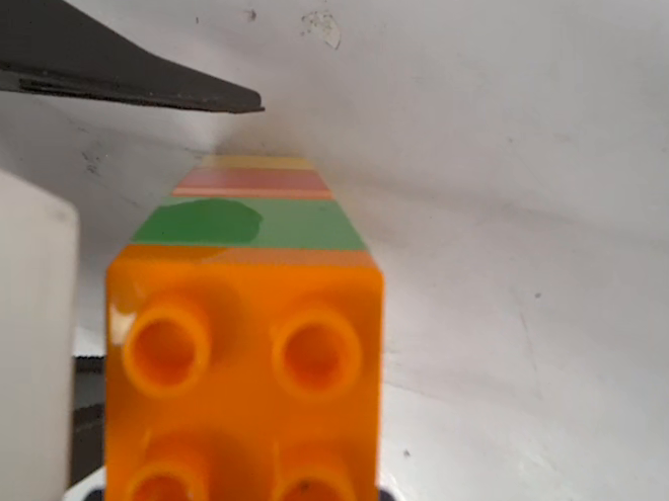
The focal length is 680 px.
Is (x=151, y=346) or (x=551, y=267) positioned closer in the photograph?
(x=151, y=346)

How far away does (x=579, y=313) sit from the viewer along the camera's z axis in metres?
0.209

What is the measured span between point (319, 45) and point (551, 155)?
0.237 ft

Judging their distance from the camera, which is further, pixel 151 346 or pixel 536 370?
pixel 536 370

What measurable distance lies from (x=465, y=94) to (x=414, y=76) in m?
0.015

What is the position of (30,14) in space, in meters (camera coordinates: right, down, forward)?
(-0.057, -0.041, 0.116)

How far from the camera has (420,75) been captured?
0.200 meters

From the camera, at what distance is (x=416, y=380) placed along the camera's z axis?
21.7 cm

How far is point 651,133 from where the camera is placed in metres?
0.198

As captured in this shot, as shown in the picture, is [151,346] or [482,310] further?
[482,310]

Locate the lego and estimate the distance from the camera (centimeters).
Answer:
(245, 371), 7.8 centimeters

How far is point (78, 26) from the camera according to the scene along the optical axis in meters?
0.122

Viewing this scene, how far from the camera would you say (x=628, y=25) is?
194 mm

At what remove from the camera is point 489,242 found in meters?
0.207

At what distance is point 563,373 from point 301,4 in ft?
0.412

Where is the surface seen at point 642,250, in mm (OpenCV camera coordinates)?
(83, -2, 204)

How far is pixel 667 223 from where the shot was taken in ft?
0.664

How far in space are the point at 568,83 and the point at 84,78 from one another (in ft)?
0.442
